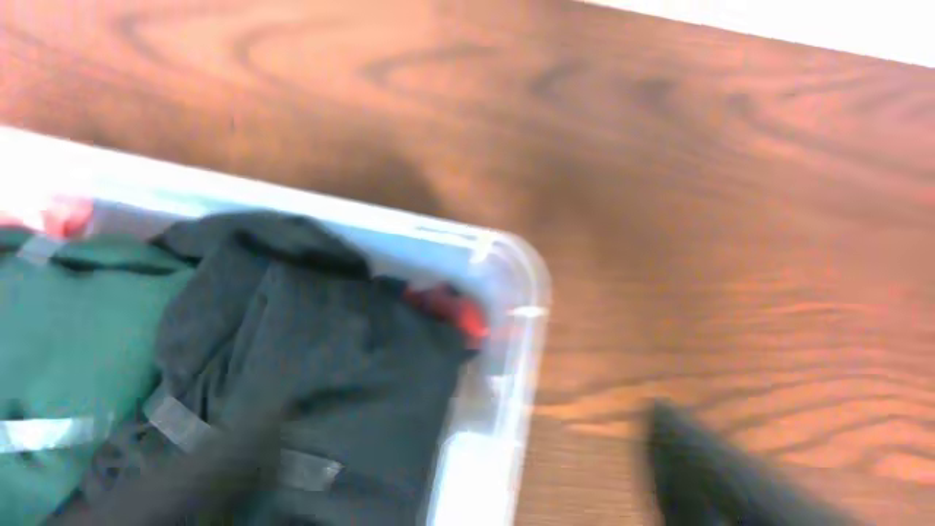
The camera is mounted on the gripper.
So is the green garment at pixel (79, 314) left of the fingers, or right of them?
Left.
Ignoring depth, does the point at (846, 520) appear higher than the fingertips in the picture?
No.
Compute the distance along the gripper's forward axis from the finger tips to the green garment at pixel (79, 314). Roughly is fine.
10 cm.
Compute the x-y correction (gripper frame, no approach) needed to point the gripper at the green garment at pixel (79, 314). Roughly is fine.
Left: 16 cm and down: 3 cm.
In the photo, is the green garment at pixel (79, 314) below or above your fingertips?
Above.
